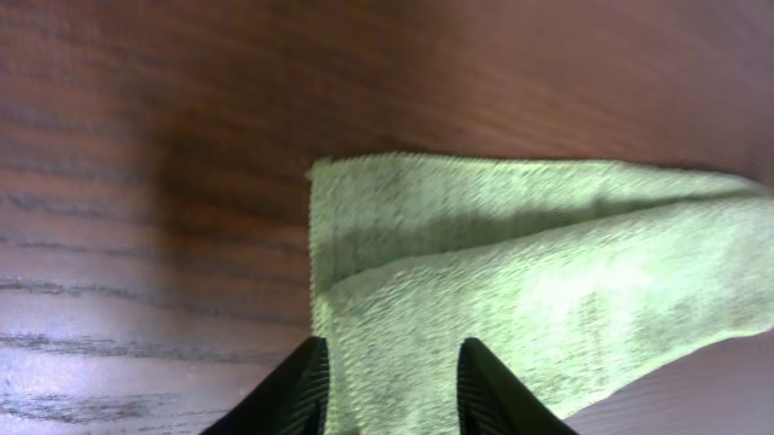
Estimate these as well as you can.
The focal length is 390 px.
Lateral shift needed to align the end effector with the green cloth at <593, 264>?
A. left: 9.4cm
B. right: 9.4cm
B

If we only count the gripper's forward direction, how far is the green cloth at <593, 264> from the fingertips?
A. 8.1cm
B. 5.7cm
C. 11.6cm
D. 4.0cm
A

